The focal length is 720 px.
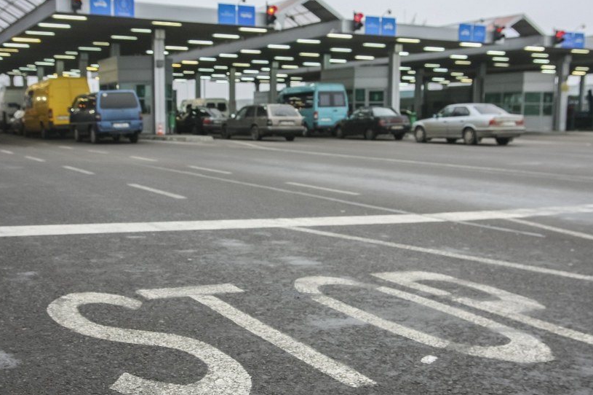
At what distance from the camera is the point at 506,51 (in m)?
45.8

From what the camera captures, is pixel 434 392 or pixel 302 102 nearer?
pixel 434 392

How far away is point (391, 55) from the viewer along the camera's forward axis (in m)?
42.9

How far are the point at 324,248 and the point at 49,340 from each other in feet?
10.1

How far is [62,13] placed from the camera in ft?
101

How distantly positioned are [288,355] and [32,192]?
8136 millimetres

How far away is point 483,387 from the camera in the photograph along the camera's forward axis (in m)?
3.12

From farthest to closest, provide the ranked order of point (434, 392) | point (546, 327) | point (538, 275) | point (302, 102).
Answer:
point (302, 102)
point (538, 275)
point (546, 327)
point (434, 392)

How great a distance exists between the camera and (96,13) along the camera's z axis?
3080 cm

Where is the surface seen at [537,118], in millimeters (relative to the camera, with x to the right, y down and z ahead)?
(16141, -5290, 48545)

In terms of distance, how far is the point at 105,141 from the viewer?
3104 cm

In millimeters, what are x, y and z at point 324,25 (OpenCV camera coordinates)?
(1438, -8954, 37607)

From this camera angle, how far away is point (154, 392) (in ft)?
9.93

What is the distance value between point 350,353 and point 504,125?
24960 millimetres

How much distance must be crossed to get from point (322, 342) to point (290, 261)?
208cm

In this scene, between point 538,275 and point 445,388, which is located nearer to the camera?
point 445,388

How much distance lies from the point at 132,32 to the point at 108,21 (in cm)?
375

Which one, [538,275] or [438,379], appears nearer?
[438,379]

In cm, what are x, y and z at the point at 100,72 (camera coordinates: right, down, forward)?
(-1061, -676, 3903)

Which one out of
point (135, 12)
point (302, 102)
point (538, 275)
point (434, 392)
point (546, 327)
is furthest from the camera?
point (302, 102)

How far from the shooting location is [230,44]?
44.3 m

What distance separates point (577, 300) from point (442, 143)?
83.1ft

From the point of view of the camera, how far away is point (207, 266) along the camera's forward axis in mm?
5580
